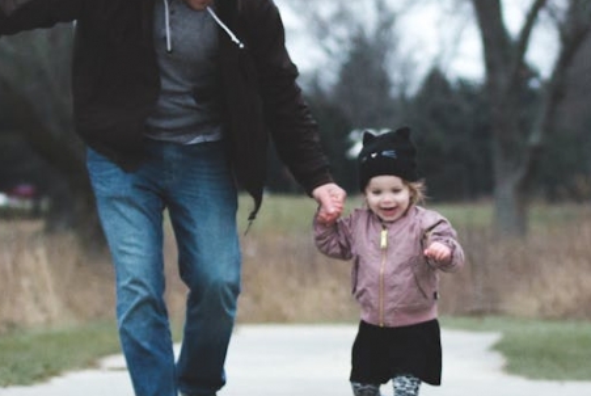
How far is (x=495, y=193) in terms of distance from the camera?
34425mm

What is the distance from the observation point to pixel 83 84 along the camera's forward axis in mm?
6144

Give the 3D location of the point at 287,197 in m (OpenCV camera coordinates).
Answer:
(-0.15, -0.01, 33.42)

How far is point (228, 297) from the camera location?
20.4 ft

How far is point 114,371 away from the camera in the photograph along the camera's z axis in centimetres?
1185

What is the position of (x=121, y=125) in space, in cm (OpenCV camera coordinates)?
(-60, -25, 606)

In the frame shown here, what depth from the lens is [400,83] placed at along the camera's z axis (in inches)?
1797

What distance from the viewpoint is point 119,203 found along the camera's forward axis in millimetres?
6154

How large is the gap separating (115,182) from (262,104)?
1.98ft

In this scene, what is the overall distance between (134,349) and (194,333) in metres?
0.25

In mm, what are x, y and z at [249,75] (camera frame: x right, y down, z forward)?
(-160, -426, 6141)

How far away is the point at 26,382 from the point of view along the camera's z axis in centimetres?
1064

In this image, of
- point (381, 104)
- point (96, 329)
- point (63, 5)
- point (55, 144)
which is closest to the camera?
point (63, 5)

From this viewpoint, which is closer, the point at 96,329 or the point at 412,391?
the point at 412,391

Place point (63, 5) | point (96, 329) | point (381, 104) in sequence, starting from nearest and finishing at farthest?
point (63, 5) → point (96, 329) → point (381, 104)

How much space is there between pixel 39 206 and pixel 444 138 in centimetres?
1333

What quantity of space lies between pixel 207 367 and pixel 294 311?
13983 millimetres

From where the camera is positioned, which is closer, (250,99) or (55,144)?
(250,99)

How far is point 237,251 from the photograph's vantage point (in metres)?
6.28

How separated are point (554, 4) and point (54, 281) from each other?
17.2 m

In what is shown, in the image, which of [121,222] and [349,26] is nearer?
[121,222]

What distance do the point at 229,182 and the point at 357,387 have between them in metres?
0.90

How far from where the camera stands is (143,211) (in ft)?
20.2
